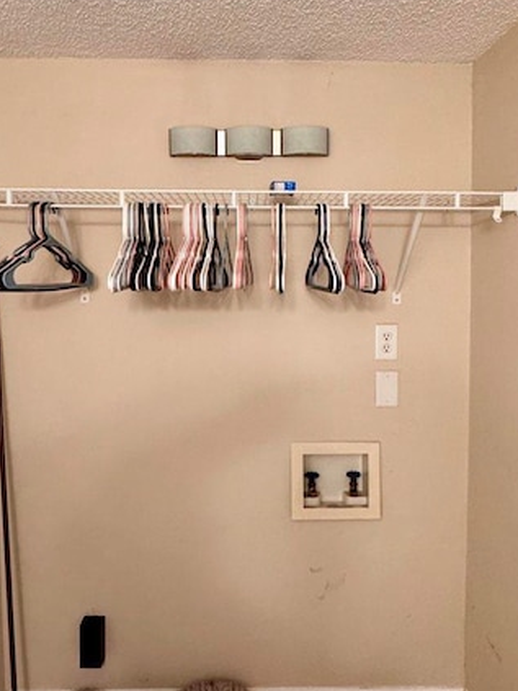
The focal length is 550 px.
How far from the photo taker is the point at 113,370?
2.01m

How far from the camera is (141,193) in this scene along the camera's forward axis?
1730mm

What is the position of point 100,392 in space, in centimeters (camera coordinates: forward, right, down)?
(202, -58, 16)

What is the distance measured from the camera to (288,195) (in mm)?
1802

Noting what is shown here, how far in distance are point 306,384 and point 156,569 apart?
0.89 meters

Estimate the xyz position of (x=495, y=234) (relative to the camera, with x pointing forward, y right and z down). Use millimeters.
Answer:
(1808, 791, -382)

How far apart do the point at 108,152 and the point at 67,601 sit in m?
1.67

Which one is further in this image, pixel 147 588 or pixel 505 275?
pixel 147 588

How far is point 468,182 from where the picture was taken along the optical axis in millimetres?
1976

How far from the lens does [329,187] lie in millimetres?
1953

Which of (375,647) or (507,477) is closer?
(507,477)

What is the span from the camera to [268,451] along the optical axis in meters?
2.07

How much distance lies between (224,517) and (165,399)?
19.4 inches

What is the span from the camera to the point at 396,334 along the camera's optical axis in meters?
2.02

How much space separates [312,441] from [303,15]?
1433 millimetres

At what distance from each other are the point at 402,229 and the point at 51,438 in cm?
150

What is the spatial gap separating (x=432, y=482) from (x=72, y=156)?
5.88 feet

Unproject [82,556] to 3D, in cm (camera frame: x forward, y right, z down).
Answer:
(209, -66, 77)

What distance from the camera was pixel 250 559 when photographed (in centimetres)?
212

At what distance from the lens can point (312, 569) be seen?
2.13 m

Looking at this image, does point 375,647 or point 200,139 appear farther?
point 375,647
